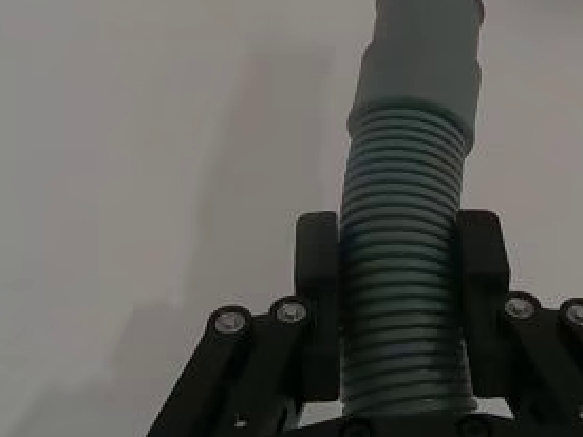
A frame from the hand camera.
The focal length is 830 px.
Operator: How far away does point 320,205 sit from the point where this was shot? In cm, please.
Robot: 22.8
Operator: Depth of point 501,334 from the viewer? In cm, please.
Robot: 14.5
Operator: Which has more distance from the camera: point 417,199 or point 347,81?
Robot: point 347,81
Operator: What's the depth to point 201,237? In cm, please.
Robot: 22.7
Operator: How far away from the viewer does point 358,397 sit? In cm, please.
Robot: 15.1
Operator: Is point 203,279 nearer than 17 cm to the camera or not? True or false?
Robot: False
